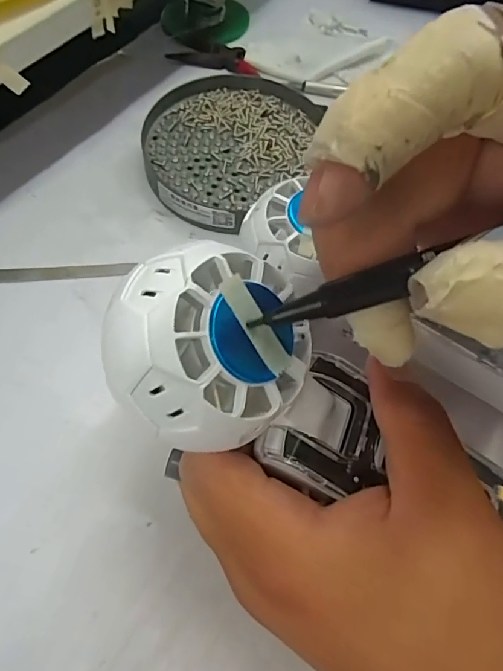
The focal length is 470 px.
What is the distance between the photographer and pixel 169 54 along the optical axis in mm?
323

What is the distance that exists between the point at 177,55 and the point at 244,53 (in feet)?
0.160

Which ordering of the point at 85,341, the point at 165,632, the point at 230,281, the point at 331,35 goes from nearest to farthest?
1. the point at 230,281
2. the point at 165,632
3. the point at 85,341
4. the point at 331,35

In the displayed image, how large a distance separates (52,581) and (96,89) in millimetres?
296

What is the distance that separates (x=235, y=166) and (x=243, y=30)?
15.2 cm

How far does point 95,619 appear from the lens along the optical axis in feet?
0.597

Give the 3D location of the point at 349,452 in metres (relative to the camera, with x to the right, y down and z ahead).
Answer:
(0.031, 0.038, 0.167)

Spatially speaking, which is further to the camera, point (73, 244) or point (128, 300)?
point (73, 244)

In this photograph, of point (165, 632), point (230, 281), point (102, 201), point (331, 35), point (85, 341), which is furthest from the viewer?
point (331, 35)

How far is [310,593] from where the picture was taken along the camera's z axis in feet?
0.447

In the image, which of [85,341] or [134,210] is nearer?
[85,341]

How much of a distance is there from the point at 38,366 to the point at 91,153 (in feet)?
0.460

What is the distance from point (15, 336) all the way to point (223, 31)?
0.276 metres

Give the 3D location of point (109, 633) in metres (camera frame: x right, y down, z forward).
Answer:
(-0.054, 0.110, 0.181)

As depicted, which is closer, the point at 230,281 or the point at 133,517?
the point at 230,281

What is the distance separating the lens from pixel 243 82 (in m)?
0.299

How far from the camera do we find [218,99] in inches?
11.65

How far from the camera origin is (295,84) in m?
0.326

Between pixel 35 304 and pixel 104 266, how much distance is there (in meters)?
0.041

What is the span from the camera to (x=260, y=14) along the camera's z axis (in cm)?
36.1

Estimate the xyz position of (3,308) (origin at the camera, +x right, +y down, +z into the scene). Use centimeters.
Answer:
(-12.8, -1.4, 22.8)

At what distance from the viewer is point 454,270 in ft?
0.327

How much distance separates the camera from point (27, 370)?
0.727 ft
